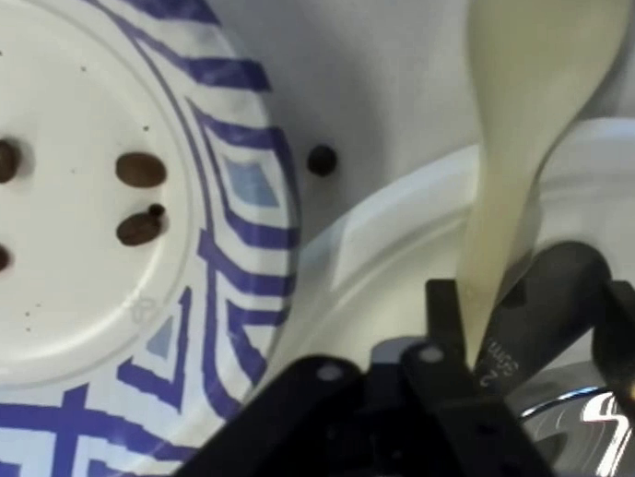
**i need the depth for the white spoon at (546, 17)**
About 15.5 cm from the camera.

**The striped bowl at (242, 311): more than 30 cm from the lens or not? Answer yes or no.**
No

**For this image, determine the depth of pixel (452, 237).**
16.5 cm.

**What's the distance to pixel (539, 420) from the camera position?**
It's about 18.4 cm away.

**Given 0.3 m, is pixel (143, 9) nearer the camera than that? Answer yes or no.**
Yes

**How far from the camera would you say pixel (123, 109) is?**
Roughly 16.7 cm.

